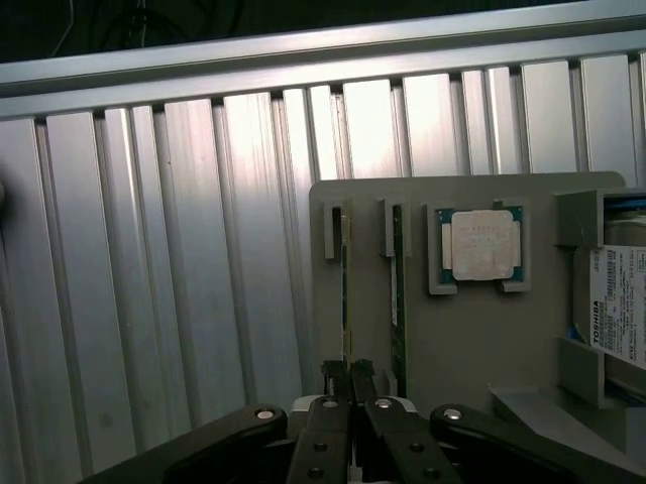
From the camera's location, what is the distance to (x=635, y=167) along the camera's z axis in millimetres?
264

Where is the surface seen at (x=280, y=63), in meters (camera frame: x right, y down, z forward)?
(-0.028, -0.123, 0.265)

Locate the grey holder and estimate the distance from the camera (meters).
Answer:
[464, 343], 0.261 meters

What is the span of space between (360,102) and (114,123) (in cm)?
16.6

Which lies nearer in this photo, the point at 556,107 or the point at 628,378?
the point at 628,378

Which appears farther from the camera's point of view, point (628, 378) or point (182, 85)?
point (182, 85)

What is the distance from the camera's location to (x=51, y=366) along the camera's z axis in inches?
10.62

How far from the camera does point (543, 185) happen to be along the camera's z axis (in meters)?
0.258

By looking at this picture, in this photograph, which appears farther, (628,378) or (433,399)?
(433,399)

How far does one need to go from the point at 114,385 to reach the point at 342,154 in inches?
8.71

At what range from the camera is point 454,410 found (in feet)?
0.331

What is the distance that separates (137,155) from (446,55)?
0.218 meters

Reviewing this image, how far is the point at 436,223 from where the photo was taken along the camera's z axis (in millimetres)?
247

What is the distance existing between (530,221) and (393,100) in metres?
0.121

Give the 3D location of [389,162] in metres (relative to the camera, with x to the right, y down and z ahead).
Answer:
(0.045, -0.056, 0.265)

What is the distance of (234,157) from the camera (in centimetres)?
26.6

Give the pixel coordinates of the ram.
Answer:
[344,292]

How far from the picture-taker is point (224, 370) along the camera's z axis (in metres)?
0.270

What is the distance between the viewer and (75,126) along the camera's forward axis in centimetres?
26.5
